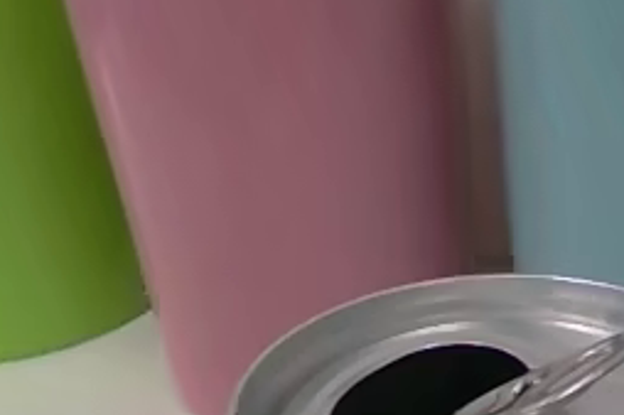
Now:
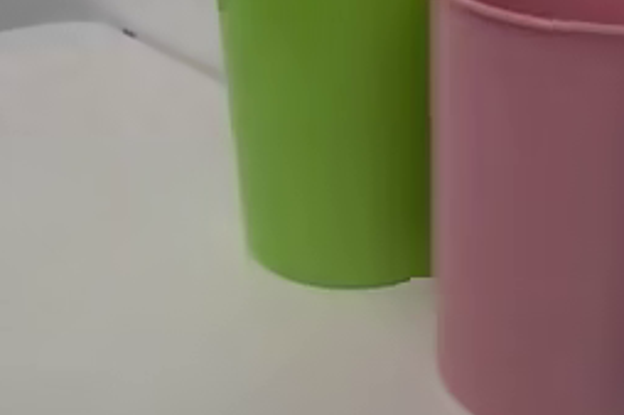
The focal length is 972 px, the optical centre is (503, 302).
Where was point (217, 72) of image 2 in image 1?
out of view
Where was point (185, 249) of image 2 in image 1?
out of view
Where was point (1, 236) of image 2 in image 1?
out of view
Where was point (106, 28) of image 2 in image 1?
out of view
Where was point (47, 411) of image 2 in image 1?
out of view
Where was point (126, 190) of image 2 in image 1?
out of view
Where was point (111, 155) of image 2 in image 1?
out of view
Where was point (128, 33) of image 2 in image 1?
out of view
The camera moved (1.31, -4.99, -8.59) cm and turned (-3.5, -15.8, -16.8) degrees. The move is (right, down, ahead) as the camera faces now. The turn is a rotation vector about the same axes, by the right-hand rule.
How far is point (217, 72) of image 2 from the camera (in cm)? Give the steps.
Same point in image 1: out of view, so can't triangulate
Estimated depth ~ 92.4 cm
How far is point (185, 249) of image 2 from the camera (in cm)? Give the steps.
Same point in image 1: out of view, so can't triangulate
Estimated depth ~ 65.6 cm
